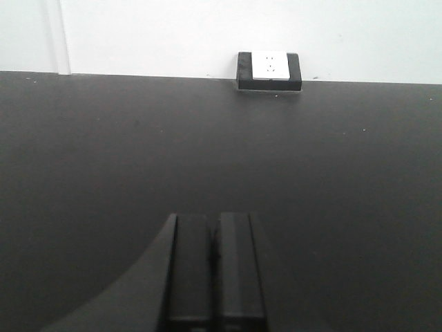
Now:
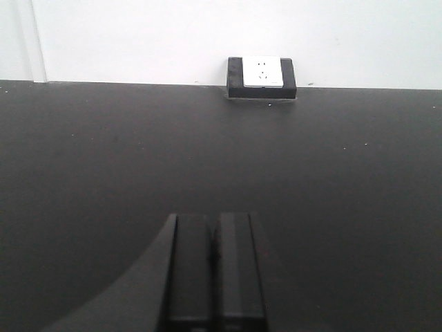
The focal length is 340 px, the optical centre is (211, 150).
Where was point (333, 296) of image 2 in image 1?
[327, 249]
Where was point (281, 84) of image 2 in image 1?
[287, 77]
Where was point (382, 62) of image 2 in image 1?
[384, 57]
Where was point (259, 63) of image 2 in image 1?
[267, 58]
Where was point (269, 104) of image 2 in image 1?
[276, 95]
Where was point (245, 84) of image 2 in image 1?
[254, 77]
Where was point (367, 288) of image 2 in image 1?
[356, 244]
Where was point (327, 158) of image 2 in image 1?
[328, 143]
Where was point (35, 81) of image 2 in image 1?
[60, 73]
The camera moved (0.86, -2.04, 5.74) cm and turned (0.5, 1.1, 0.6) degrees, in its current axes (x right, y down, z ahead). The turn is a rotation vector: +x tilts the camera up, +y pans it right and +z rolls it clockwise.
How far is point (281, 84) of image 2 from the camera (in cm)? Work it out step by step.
Same point in image 1: (287, 77)
Lens distortion: small
Without the rotation = (287, 77) rotated by (-0.5, -1.1, -0.6) degrees = (279, 80)
Shift in y = 80 - 84 = -4 px, too small to triangulate
Depth: about 73.3 cm
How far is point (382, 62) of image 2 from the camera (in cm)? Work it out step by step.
Same point in image 1: (384, 57)
Lens distortion: small
Without the rotation = (384, 57) rotated by (-0.5, -1.1, -0.6) degrees = (375, 59)
Shift in x = 375 - 382 = -7 px, too small to triangulate
Depth: about 80.3 cm
